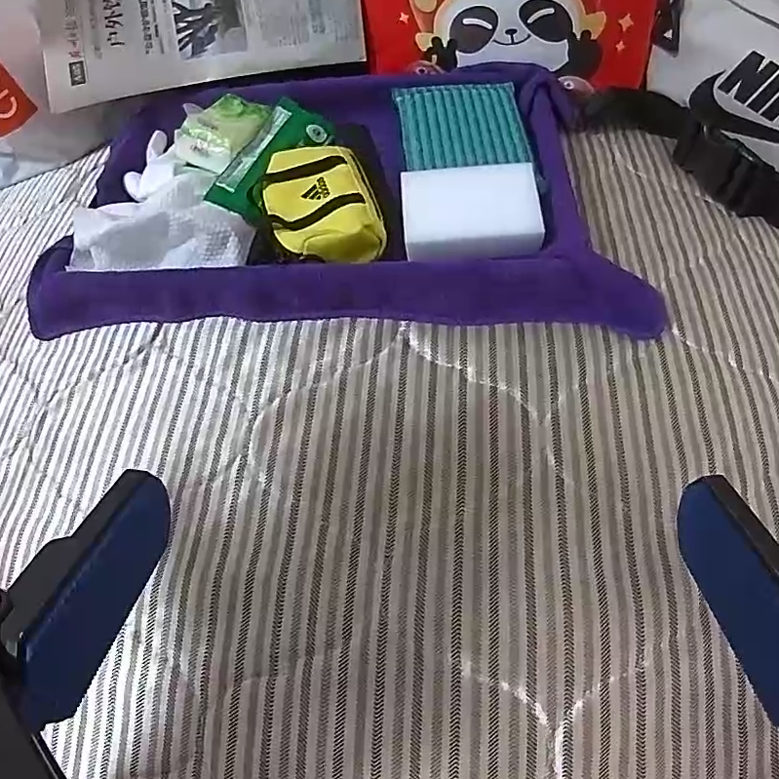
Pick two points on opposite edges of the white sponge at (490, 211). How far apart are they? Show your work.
Physical size ≈ 8.0 cm
Endpoints: (402, 217), (540, 208)
Size in pixels = sqrt((540 - 402)^2 + (217 - 208)^2) = 138 px
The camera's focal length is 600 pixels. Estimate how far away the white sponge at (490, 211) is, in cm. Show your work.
Depth = focal length * physical size / size in pixels = 600 * 8.0 / 138 = 34.8 cm
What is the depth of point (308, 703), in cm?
21.2
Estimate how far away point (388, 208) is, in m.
0.396
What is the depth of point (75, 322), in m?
0.349
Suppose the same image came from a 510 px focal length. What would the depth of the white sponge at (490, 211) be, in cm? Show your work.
Depth = focal length * physical size / size in pixels = 510 * 8.0 / 138 = 29.6 cm
